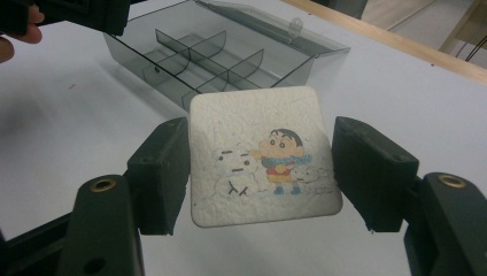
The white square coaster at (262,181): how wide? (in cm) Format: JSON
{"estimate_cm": 5.0}
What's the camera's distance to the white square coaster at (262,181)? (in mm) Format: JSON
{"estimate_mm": 85}
